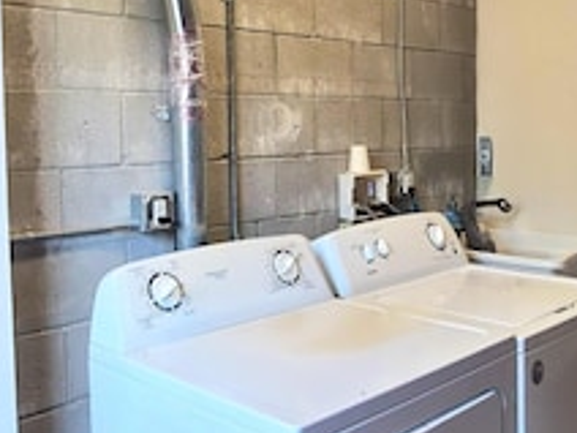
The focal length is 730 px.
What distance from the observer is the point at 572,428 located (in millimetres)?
1879

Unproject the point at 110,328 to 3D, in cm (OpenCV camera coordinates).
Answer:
(-39, 24, 156)

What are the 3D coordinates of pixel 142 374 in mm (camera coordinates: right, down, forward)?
(-299, 313, 1463)

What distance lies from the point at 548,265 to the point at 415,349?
123 centimetres

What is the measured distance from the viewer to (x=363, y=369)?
4.76 ft

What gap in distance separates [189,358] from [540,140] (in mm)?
2135

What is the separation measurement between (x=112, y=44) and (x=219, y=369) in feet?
2.95

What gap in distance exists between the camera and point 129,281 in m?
1.57

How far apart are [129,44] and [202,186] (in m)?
0.42

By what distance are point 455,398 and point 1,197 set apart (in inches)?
38.6

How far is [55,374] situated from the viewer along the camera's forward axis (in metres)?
1.77

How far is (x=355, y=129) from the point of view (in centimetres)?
263

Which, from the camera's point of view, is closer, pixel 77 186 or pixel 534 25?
pixel 77 186

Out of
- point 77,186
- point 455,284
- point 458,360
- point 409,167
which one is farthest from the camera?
point 409,167

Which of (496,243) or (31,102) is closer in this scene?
(31,102)

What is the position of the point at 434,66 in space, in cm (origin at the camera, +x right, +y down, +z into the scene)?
(56, -61, 301)

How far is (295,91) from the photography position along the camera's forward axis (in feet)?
7.83

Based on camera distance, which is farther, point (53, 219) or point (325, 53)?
point (325, 53)

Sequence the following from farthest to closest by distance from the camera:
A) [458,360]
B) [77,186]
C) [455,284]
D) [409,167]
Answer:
1. [409,167]
2. [455,284]
3. [77,186]
4. [458,360]

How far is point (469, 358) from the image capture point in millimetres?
1537

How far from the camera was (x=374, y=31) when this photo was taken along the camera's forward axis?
2691mm

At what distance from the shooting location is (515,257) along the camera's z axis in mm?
2796

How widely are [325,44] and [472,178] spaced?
1.11m
